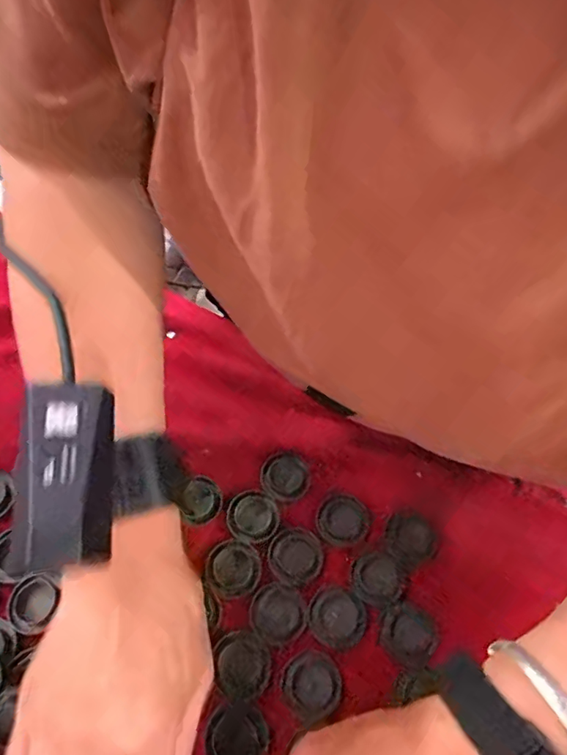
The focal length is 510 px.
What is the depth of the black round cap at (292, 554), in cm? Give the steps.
Opposite edges: (295, 528), (295, 587)
True size ≈ 3.6 cm
Apparent size = 587 - 528 = 59 px
Depth = focal length · true size / apparent size = 510 · 3.6 / 59 = 31.1 cm
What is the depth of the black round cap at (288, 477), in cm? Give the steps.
Opposite edges: (285, 452), (285, 502)
True size ≈ 3.4 cm
Apparent size = 502 - 452 = 50 px
Depth = focal length · true size / apparent size = 510 · 3.4 / 50 = 34.7 cm
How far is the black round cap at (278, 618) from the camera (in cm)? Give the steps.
Opposite edges: (277, 582), (277, 646)
True size ≈ 3.8 cm
Apparent size = 646 - 582 = 64 px
Depth = focal length · true size / apparent size = 510 · 3.8 / 64 = 30.3 cm
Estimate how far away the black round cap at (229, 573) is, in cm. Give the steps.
Opposite edges: (231, 539), (231, 599)
True size ≈ 3.6 cm
Apparent size = 599 - 539 = 60 px
Depth = focal length · true size / apparent size = 510 · 3.6 / 60 = 30.6 cm
